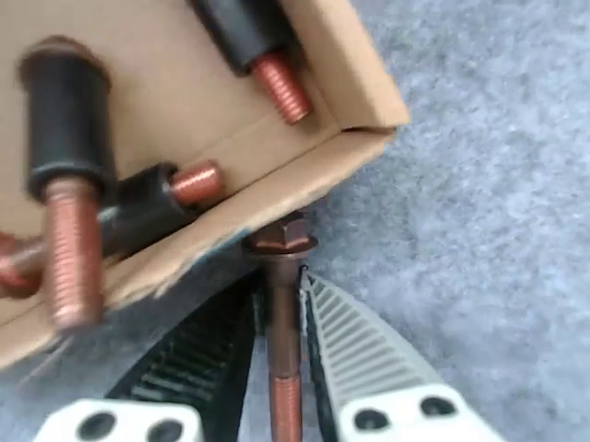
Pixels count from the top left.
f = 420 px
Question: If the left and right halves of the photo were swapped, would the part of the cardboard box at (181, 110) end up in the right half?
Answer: Yes.

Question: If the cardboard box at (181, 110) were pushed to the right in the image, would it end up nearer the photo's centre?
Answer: Yes.

